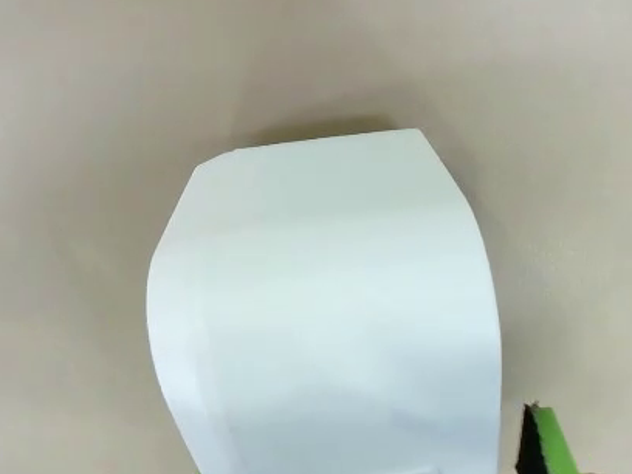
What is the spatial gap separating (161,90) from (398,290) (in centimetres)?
8.1

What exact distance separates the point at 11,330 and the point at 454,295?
14.5cm

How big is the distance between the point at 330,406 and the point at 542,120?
0.090 metres

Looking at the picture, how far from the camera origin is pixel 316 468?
7.9 cm

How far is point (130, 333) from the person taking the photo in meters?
0.157

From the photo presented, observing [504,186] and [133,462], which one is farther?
[133,462]

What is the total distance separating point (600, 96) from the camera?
0.123 meters

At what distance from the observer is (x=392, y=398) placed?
75mm

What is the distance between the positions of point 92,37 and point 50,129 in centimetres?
2.6

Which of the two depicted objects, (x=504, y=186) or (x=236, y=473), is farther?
(x=504, y=186)

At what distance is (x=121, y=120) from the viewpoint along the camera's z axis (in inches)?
5.02

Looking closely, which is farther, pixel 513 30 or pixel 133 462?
pixel 133 462

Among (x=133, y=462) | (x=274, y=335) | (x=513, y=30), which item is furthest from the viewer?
(x=133, y=462)

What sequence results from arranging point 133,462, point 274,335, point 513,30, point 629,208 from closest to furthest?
point 274,335 → point 513,30 → point 629,208 → point 133,462

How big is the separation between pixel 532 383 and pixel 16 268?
0.530 feet

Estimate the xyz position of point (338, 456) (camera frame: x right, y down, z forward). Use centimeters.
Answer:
(0.3, 3.2, 7.8)

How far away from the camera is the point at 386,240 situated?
0.075m

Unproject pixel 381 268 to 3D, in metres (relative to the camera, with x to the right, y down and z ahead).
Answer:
(0.009, 0.004, 0.073)

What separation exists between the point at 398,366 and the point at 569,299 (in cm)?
10.0

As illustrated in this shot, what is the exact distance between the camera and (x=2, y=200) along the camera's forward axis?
13.7 cm

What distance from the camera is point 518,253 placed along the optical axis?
0.472ft

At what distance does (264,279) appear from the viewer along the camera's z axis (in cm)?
7.3

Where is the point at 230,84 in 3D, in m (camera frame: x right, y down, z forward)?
(-0.020, -0.035, 0.124)
